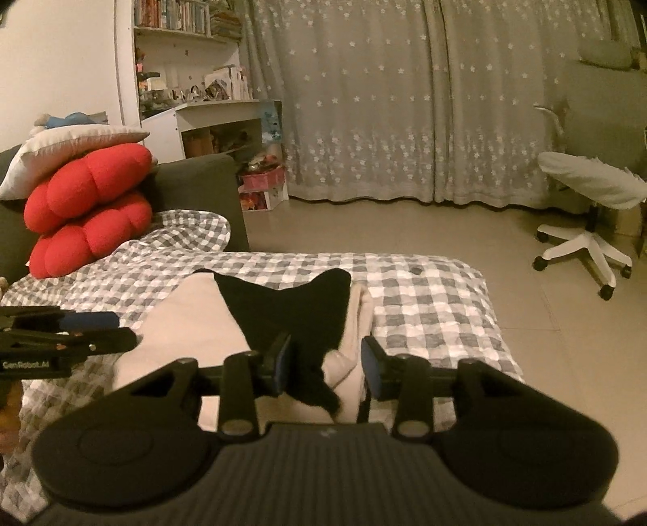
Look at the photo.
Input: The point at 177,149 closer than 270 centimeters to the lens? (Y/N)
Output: Y
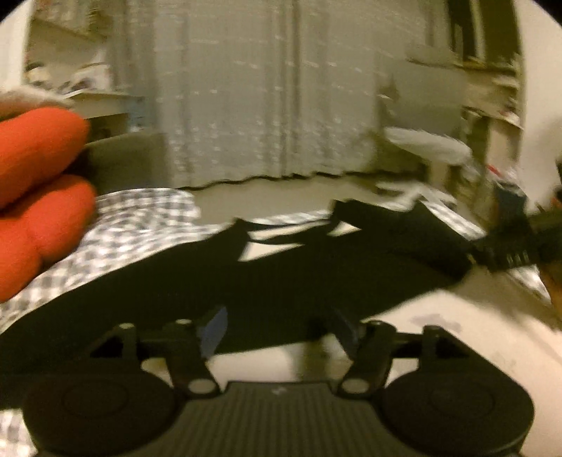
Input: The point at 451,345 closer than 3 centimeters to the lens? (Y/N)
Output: N
